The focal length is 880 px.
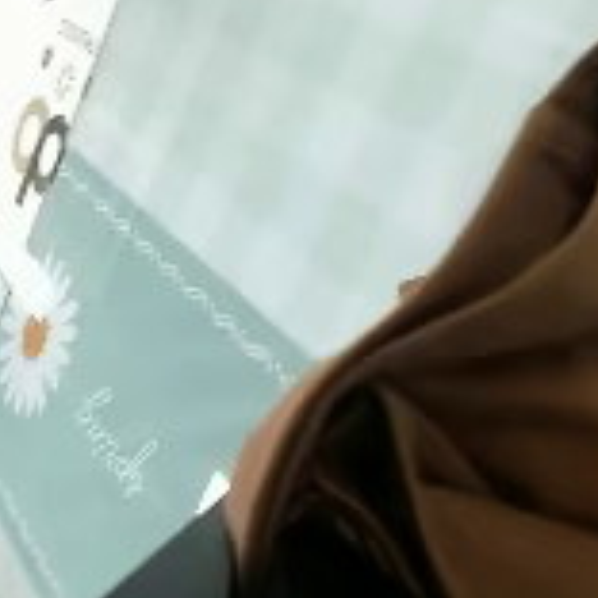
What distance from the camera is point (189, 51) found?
553 millimetres

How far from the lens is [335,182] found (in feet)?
1.44

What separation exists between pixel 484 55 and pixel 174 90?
239 mm

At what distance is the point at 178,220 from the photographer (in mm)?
537

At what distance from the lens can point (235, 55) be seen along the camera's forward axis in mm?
517

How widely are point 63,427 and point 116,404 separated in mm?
72

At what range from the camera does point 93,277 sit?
1.987 ft

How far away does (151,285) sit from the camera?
55.0cm

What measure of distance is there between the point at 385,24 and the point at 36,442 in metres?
0.39

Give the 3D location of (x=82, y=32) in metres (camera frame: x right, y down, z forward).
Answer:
(-0.164, -0.202, 0.668)

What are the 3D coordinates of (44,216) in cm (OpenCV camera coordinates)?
(-19.8, -6.4, 67.6)

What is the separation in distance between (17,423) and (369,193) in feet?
1.25

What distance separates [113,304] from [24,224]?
166 millimetres

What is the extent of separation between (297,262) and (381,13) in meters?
0.13

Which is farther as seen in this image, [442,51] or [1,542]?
[1,542]

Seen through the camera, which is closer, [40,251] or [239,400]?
[239,400]

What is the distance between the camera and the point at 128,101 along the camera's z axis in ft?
1.98

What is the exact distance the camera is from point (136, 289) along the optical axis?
56.3 centimetres

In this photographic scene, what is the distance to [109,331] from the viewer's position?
22.84 inches

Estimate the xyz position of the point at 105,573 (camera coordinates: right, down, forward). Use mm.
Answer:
(-122, 174, 542)

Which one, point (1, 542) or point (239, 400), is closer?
point (239, 400)
